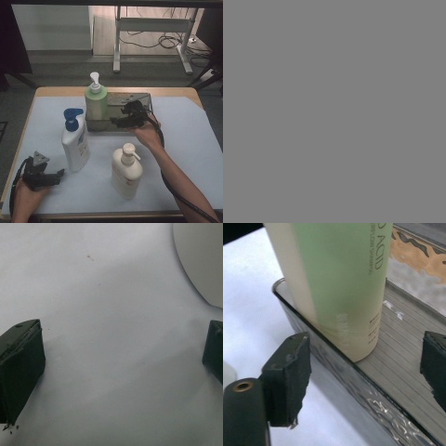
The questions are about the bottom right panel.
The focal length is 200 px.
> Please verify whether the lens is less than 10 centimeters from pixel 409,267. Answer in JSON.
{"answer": false}
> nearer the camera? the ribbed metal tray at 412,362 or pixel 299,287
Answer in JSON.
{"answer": "pixel 299,287"}
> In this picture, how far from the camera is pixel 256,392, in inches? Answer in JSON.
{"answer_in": 2.5}
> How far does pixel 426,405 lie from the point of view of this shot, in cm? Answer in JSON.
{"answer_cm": 18.2}
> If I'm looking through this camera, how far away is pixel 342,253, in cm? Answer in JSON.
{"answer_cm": 10.7}
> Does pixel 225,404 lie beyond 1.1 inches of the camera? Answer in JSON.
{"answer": true}
